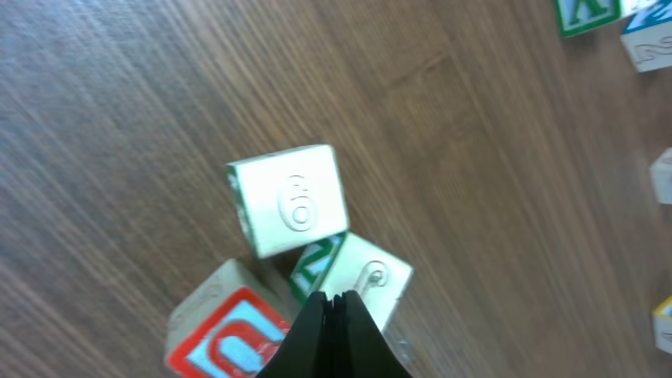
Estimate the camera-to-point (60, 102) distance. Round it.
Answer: Its depth is about 4 inches.
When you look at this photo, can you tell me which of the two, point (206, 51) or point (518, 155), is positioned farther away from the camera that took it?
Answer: I'd go with point (518, 155).
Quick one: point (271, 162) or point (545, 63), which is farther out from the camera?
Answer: Point (545, 63), it's more distant.
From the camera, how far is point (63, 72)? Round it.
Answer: Roughly 4 inches from the viewpoint.
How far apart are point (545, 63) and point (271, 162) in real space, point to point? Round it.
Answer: My estimate is 7 inches.
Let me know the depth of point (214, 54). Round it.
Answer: Somewhere near 5 inches.
